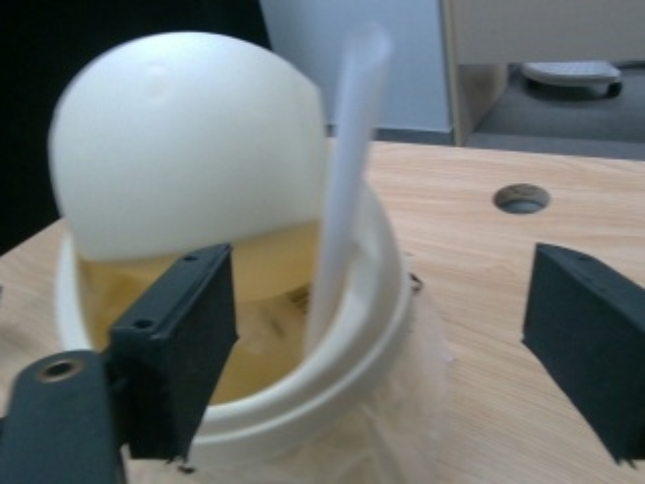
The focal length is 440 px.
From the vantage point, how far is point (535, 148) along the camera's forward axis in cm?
147.8

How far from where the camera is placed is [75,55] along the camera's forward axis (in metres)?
1.292

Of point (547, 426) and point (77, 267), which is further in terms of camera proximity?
point (547, 426)

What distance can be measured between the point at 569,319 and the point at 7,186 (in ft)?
4.793

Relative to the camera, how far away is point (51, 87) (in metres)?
1.259

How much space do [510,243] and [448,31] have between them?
125.9 cm

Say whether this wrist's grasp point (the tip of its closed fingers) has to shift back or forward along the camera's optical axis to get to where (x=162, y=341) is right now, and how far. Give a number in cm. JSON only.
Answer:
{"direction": "back", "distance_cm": 4.6}

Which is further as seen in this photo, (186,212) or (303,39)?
(303,39)

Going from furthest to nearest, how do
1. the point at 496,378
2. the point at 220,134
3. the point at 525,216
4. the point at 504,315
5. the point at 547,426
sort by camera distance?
the point at 525,216 > the point at 504,315 > the point at 496,378 > the point at 547,426 > the point at 220,134

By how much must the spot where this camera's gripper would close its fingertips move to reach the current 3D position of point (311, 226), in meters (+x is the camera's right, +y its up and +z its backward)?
(-0.018, 0.011, -0.033)

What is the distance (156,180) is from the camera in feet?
0.428

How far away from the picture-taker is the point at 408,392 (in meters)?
0.174

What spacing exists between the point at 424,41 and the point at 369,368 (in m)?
1.526

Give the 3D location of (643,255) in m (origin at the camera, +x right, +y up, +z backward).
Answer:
(0.233, -0.010, -0.304)

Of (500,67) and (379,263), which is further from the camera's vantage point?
(500,67)

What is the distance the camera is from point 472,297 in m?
0.317

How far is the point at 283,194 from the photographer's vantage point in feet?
0.443

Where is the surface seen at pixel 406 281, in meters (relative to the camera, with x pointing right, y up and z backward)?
(0.032, -0.015, -0.164)

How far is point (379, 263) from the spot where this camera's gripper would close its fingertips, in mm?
31

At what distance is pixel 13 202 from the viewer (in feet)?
4.065

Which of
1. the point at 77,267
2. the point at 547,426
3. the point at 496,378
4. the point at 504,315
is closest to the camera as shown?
the point at 77,267

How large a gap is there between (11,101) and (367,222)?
138.9 cm

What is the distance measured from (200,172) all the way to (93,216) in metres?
0.038

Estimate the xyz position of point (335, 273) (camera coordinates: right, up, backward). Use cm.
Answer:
(0.4, -1.0, -14.0)

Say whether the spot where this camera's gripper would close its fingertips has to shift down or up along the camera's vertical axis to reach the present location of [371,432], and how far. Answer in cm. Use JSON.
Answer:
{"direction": "down", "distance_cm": 5.9}

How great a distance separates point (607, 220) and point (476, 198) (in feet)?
0.360

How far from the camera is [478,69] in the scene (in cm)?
162.8
